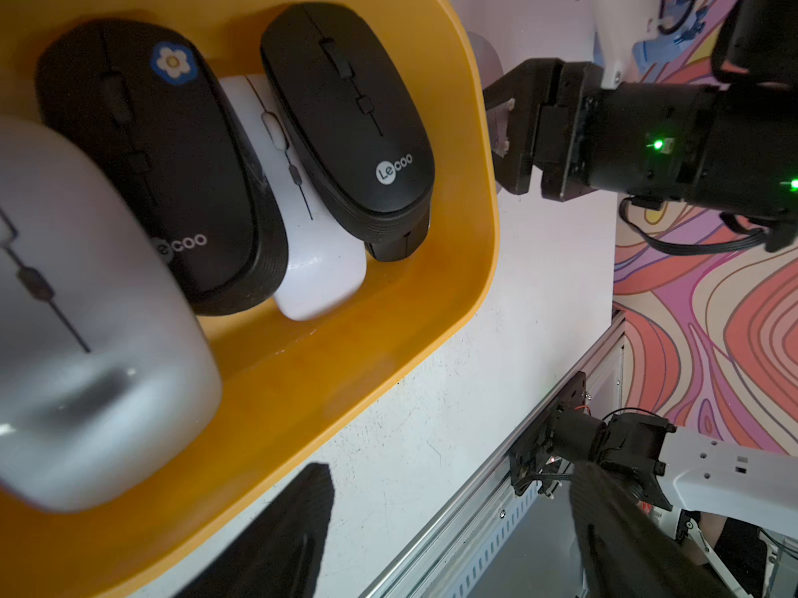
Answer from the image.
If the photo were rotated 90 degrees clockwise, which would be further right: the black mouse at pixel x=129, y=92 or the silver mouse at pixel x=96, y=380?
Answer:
The black mouse
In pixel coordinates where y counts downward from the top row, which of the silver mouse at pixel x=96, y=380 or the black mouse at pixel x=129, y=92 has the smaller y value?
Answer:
The black mouse
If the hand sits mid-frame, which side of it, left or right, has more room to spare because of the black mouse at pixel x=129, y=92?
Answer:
Right
